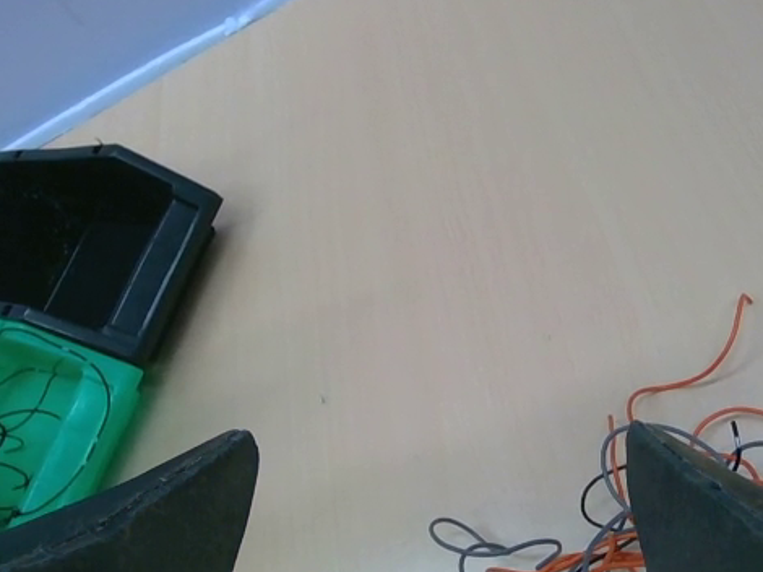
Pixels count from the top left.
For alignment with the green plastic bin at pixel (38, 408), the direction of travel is left.
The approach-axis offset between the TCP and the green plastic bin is 17.7 centimetres.
